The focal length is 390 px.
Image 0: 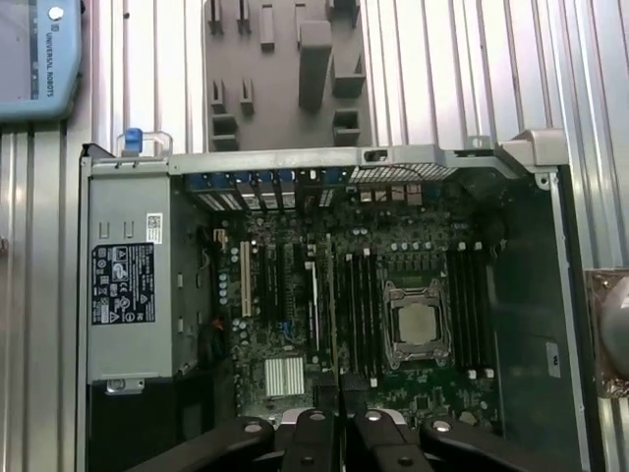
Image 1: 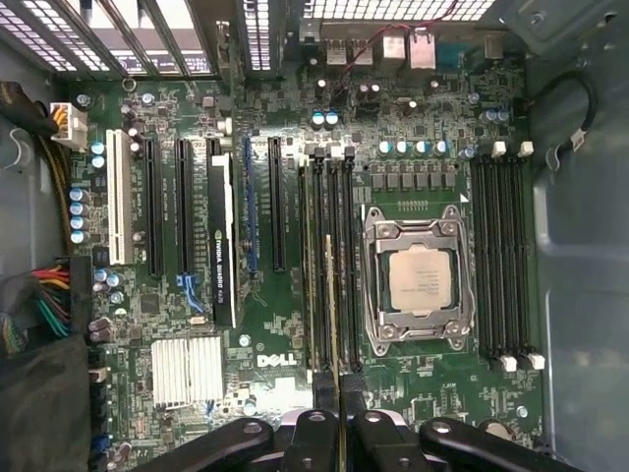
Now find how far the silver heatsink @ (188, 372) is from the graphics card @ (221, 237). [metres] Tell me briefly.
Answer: The distance is about 0.108 meters.
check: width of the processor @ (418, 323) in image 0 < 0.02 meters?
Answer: no
